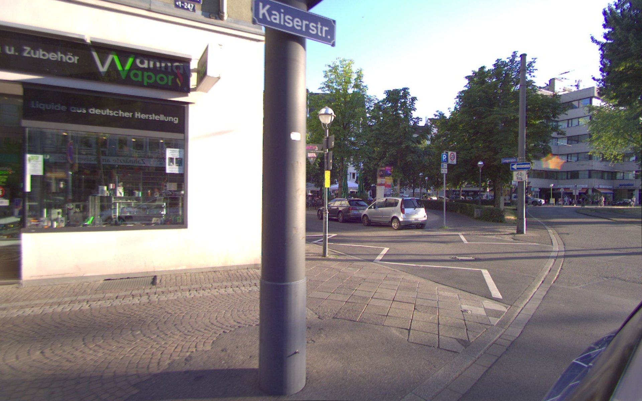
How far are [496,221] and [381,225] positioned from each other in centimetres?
669

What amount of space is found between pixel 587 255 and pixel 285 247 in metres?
8.00

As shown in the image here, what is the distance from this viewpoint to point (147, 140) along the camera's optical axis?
647cm

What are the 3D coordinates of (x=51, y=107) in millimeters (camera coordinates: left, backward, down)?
(4132, -5166, -1342)

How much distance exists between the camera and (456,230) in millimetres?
15106

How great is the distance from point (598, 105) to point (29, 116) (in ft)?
231

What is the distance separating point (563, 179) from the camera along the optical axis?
256 ft

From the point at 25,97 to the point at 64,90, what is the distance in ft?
1.67

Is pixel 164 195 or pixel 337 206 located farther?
pixel 337 206

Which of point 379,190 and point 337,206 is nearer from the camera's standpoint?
point 337,206

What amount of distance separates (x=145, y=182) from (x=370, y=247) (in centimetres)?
752

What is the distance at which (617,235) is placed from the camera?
13.1 meters

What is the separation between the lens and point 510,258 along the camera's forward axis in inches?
332

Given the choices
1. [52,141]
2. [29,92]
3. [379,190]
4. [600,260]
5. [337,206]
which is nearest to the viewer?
[29,92]

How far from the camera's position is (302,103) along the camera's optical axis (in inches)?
102

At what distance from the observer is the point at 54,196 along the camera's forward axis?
31.8ft

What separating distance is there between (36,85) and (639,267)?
1189cm

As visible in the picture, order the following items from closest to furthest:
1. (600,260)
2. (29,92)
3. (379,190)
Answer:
(29,92)
(600,260)
(379,190)

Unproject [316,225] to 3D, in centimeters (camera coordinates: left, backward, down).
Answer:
(4, -1783, 147)

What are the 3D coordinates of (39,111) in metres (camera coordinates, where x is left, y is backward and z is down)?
(4.29, -5.13, -1.27)

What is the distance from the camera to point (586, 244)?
10.8 meters

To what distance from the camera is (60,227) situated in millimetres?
5233

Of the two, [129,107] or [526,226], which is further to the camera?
[526,226]
